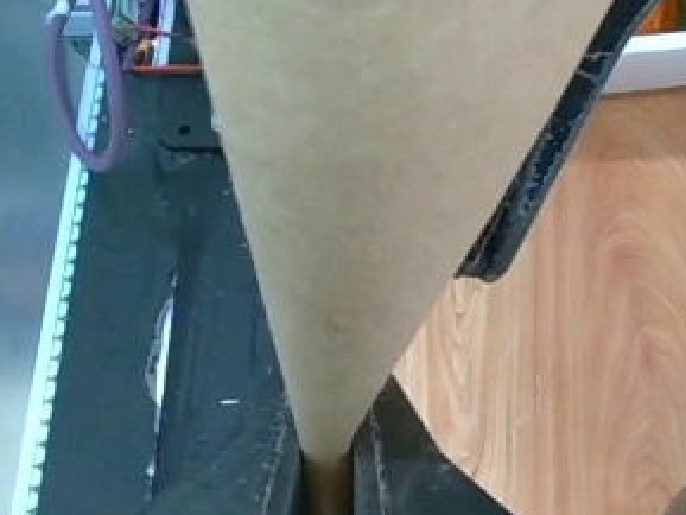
the spot at x=55, y=243 camera distance: 21.2 inches
the spot at x=682, y=283 rearward offset from the spot at x=333, y=84: 16.3 inches
the spot at x=79, y=255 depth value: 21.0 inches
Euclidean distance the spot at x=333, y=84 to the spot at x=8, y=183: 19.6 inches
Euclidean distance the spot at x=682, y=283 to the spot at x=326, y=91: 17.6 inches
